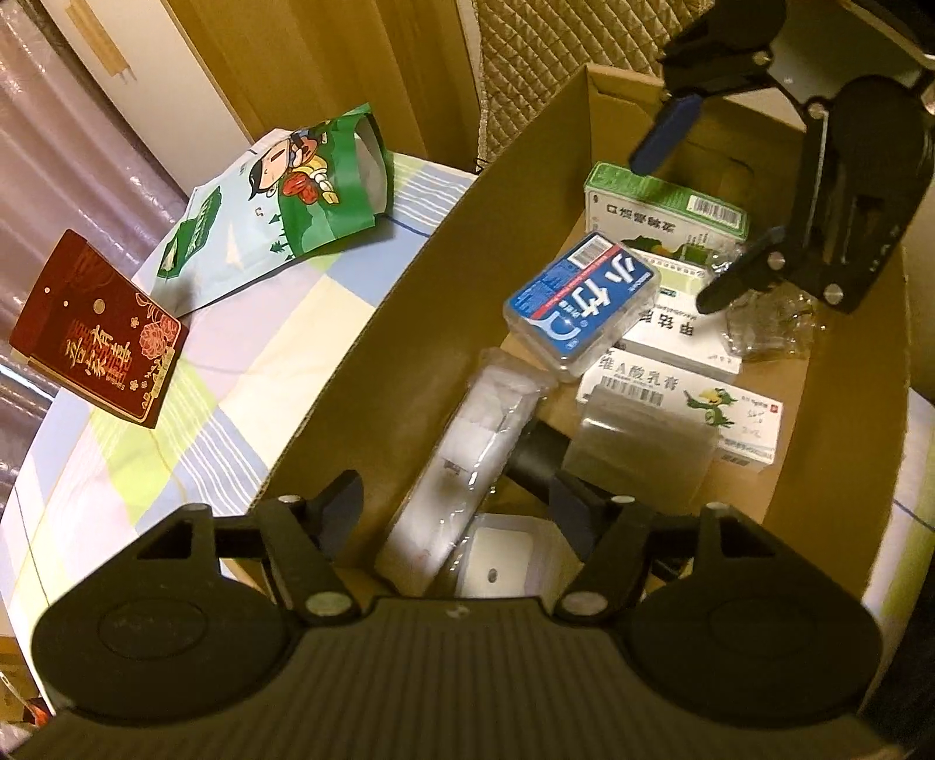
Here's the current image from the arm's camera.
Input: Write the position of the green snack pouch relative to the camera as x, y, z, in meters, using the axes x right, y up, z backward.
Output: (-0.152, 0.140, -0.322)
